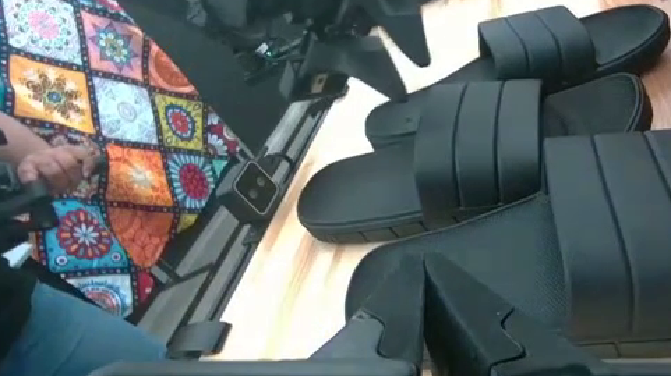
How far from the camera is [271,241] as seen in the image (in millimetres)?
420

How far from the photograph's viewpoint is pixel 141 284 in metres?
2.06

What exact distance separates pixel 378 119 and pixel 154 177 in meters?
2.04

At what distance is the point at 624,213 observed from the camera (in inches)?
6.55

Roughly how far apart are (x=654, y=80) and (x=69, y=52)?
7.579 feet

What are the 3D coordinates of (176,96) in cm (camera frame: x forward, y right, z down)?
(248.5, -83.4, -48.4)

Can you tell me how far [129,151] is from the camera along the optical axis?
7.138 feet

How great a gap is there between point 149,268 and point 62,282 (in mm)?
357

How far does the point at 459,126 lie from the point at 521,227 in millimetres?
71

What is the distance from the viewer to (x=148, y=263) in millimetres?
2114

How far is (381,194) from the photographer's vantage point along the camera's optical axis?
13.05 inches

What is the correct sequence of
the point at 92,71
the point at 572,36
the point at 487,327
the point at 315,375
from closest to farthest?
1. the point at 315,375
2. the point at 487,327
3. the point at 572,36
4. the point at 92,71

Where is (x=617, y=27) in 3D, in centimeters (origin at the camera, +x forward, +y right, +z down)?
(32.0, 21.2, -12.1)

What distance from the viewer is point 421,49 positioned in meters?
0.27

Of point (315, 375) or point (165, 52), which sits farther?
point (165, 52)

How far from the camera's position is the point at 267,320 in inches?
13.06

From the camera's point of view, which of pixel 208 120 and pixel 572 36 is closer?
pixel 572 36

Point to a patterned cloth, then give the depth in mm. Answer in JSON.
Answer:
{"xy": [85, 103], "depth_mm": 2074}
